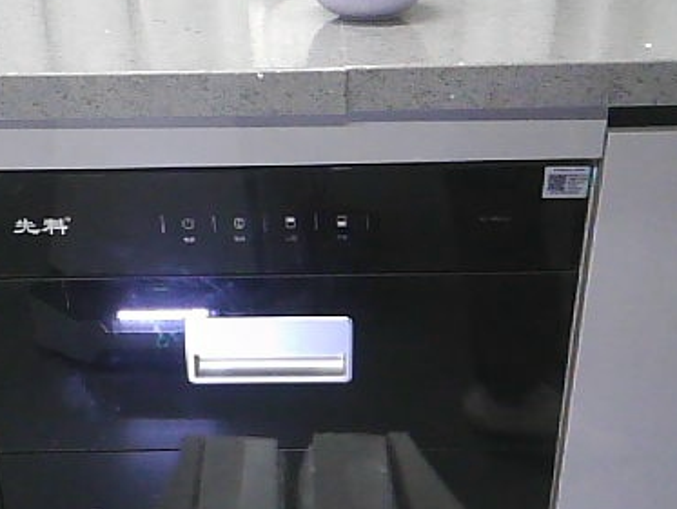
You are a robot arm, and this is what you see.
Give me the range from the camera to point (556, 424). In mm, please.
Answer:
932 millimetres from the camera.
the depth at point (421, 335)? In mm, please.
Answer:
882 millimetres from the camera.
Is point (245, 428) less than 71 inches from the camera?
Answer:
Yep.
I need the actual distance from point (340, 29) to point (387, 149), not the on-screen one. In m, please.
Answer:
Just about 0.159 metres.
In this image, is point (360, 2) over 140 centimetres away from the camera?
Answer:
Nope.
